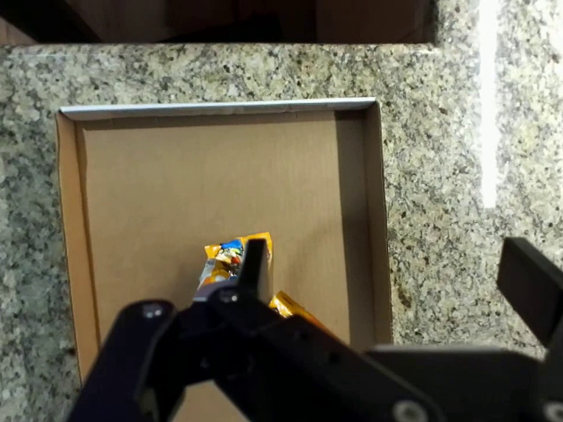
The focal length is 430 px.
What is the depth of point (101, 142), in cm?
45.1
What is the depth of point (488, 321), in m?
0.54
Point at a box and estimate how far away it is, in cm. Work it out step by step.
Location: (187, 176)
Endpoints: (65, 243), (385, 225)
Apparent size = sqrt((385 - 65)^2 + (243 - 225)^2) = 321 px
Actual size: about 32.7 cm
Distance = focal length * actual size / apparent size = 430 * 32.7 / 321 = 43.8 cm
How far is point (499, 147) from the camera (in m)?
0.52
